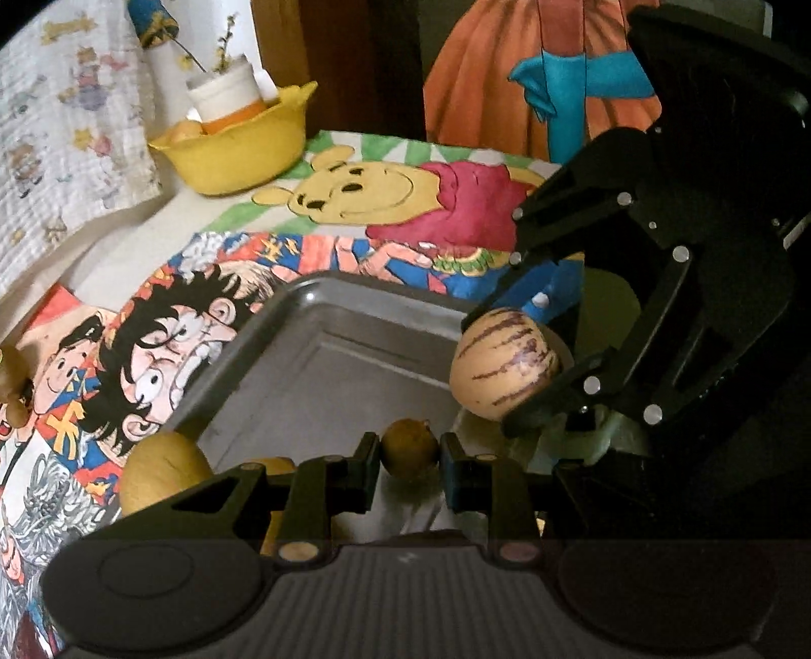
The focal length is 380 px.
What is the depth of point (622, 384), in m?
0.121
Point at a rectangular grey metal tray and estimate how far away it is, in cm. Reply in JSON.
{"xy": [325, 355], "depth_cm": 23.4}
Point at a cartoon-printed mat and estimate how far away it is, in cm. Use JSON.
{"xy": [152, 325], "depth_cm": 26.2}
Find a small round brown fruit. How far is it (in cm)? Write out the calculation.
Location: (408, 451)
Edge pixels: (406, 417), (413, 479)
Size in pixels = √((413 - 406)² + (479 - 417)²) = 62 px
Real size ≈ 2.7 cm
Distance = focal length × real size / size in pixels = 380 × 2.7 / 62 = 16.5 cm
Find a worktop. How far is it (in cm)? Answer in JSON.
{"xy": [122, 254], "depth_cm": 35.3}
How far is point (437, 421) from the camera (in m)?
0.201
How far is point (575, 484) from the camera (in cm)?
8.7
